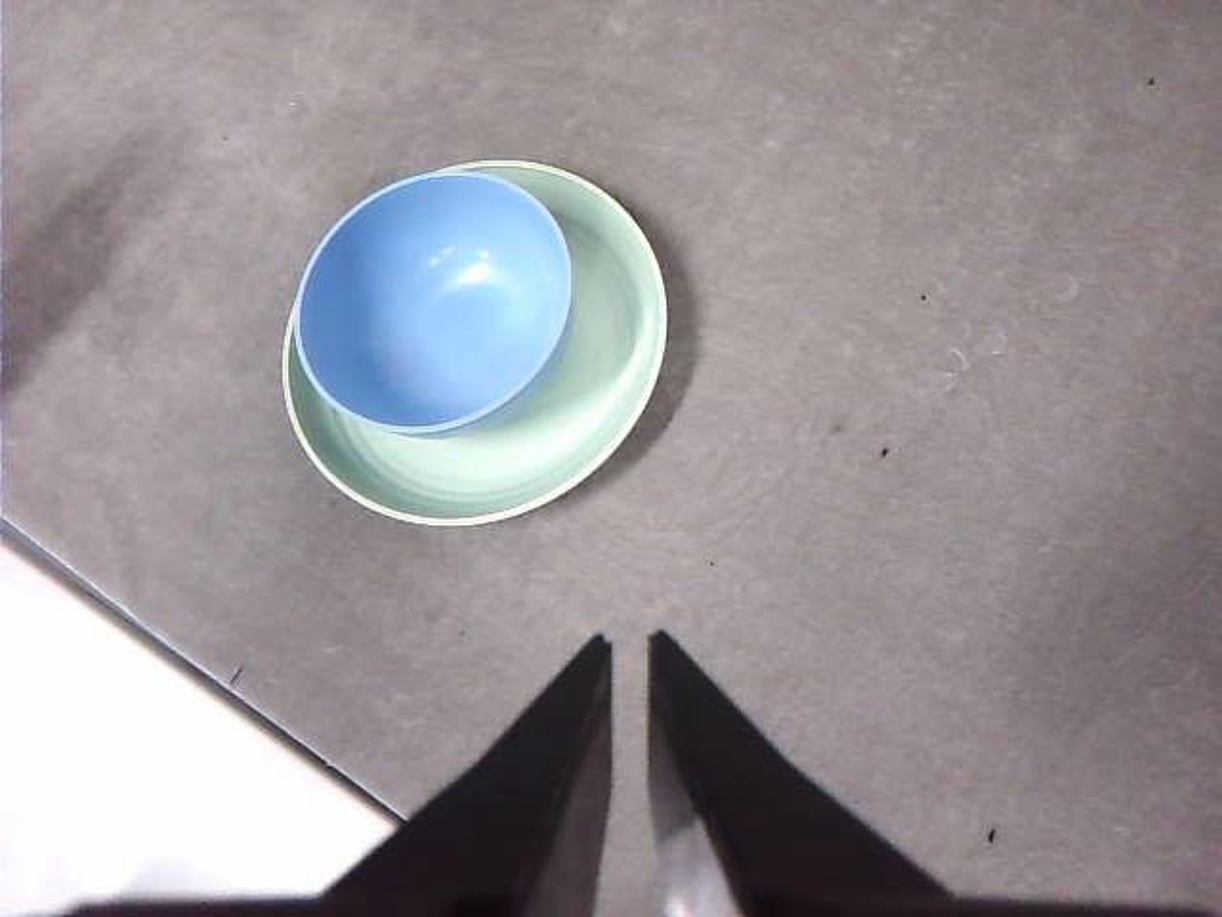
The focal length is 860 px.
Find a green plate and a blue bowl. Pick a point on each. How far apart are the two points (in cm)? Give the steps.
Green plate: at (493, 469), depth: about 42.6 cm
Blue bowl: at (434, 291), depth: about 46.0 cm
Difference in the image plane: about 10.1 cm
Depth difference = 46.0 - 42.6 = 3.4 cm
Distance = sqrt(difference in the image plane^2 + depth difference^2) = sqrt(10.1^2 + 3.4^2) = 10.7 cm
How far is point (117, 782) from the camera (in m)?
0.418
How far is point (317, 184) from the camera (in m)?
0.514
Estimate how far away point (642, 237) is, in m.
0.434
